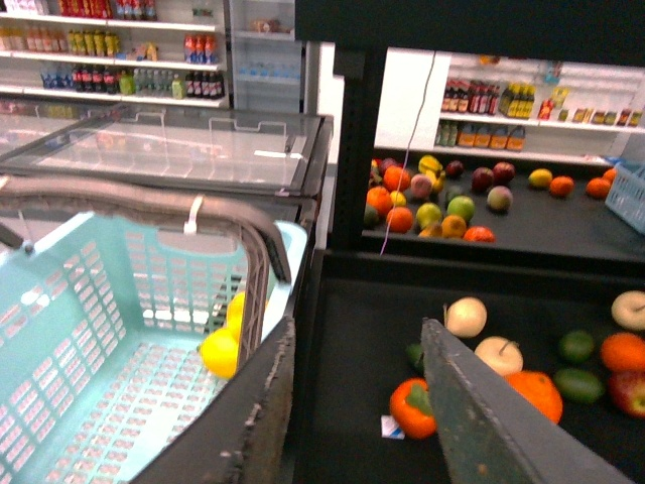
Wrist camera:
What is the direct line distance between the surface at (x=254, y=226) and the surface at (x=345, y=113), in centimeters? 60.2 cm.
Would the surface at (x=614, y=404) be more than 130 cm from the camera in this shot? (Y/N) N.
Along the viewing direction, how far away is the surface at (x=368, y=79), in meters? 0.777 m.
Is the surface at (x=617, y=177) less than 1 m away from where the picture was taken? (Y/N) N.
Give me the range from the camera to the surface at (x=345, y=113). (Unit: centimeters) 81.2 cm.
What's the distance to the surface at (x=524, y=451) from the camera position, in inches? 2.4 in.
